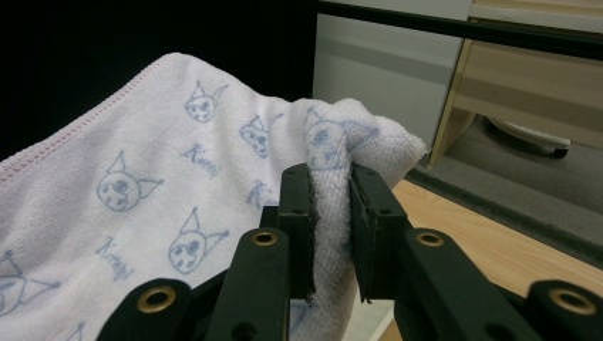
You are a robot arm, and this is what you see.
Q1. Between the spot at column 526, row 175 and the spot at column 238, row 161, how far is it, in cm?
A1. 165.9 cm or so.

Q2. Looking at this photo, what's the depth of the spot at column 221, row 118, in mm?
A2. Somewhere near 158 mm.

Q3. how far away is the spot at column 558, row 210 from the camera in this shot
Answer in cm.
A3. Close to 122.8 cm.

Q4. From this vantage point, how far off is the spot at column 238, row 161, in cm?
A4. It's 13.4 cm away.

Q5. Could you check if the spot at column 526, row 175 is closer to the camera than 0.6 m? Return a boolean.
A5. false

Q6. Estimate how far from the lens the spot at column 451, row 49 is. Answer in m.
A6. Its depth is about 1.172 m.

